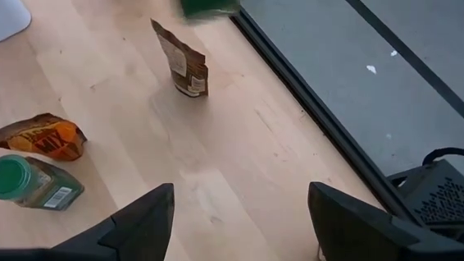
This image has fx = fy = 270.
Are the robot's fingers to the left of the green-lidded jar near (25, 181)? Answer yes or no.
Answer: No.
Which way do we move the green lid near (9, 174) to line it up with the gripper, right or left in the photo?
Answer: right
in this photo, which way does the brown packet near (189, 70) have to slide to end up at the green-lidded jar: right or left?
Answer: left
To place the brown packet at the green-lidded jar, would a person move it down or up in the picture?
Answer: down
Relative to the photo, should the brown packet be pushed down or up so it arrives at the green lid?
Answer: down
